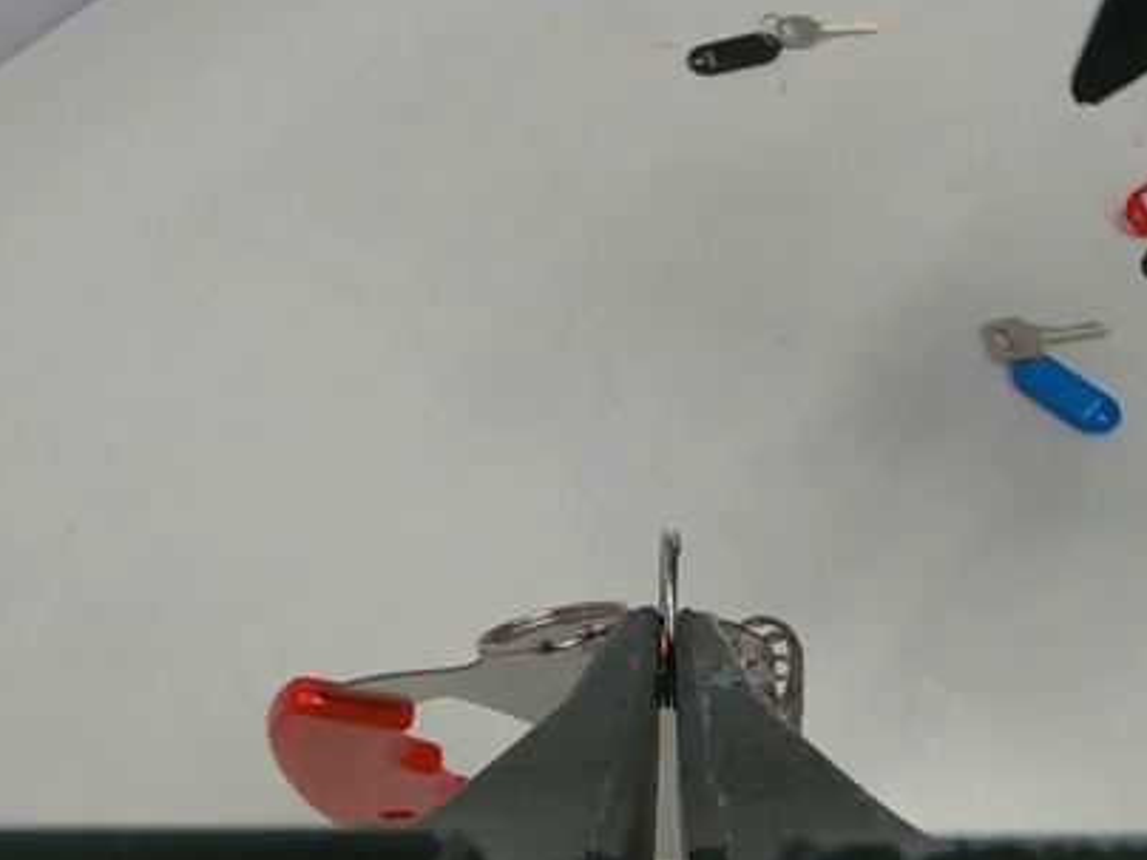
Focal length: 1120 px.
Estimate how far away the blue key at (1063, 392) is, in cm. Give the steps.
Real size ≈ 4.6 cm
Endpoints: (1020, 363), (1113, 427)
Size in pixels = √((1113 - 1020)² + (427 - 363)²) = 113 px
Depth = focal length · real size / size in pixels = 1120 · 4.6 / 113 = 45.6 cm
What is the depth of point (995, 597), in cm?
41.7
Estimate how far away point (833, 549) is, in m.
0.429
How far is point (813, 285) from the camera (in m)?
0.494
